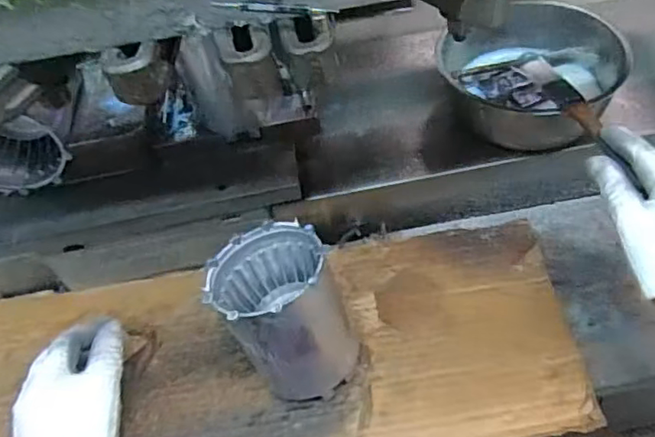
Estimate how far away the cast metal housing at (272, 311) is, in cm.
47.5
